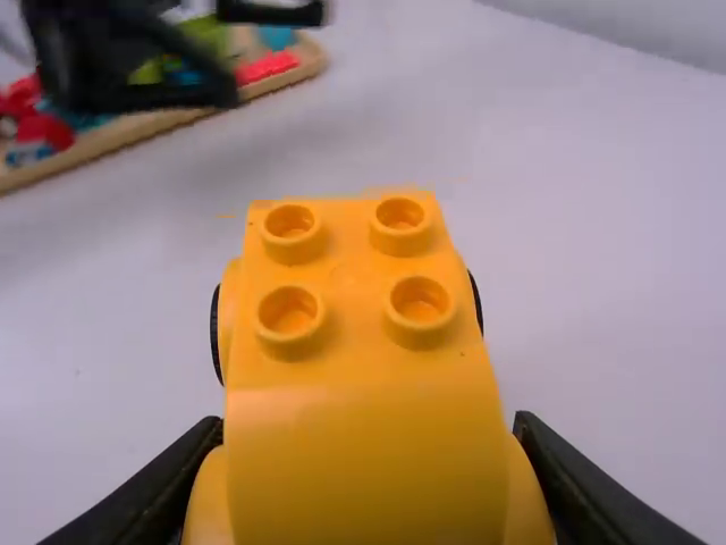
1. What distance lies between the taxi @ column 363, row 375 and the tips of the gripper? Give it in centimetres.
3.9 cm
